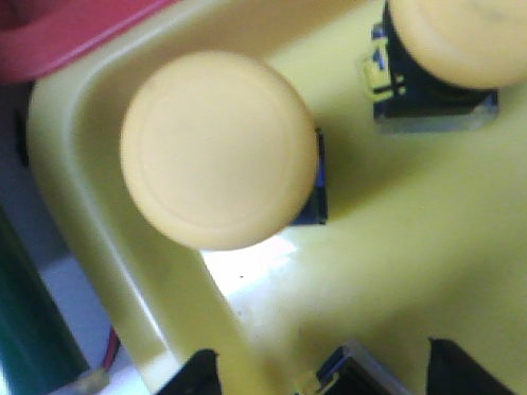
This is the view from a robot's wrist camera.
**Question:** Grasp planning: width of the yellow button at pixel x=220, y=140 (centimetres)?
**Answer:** 3.8 centimetres.

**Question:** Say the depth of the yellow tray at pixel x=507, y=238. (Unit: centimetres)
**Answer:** 17.6 centimetres.

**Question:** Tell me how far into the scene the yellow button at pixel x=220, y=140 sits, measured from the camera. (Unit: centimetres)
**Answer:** 10.0 centimetres.

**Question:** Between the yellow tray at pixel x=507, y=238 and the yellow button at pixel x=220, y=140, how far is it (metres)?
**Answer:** 0.113 metres.

